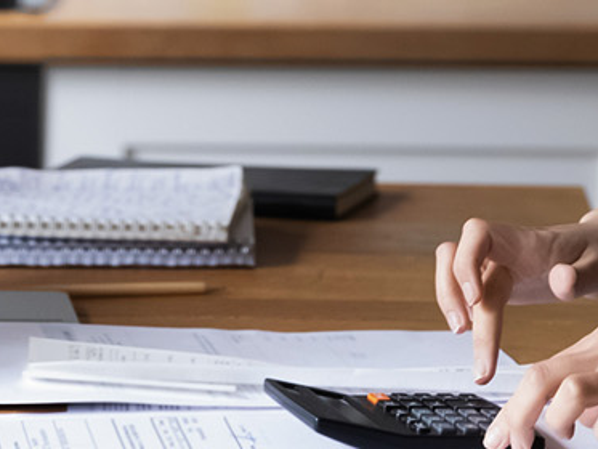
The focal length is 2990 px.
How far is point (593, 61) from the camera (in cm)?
264.5
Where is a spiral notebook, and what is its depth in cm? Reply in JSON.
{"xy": [77, 217], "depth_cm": 179.0}
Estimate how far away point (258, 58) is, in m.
2.63
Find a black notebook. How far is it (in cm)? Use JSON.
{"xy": [279, 188], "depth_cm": 196.3}
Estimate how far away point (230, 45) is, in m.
2.62
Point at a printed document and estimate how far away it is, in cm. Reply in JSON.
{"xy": [215, 363], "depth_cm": 146.1}
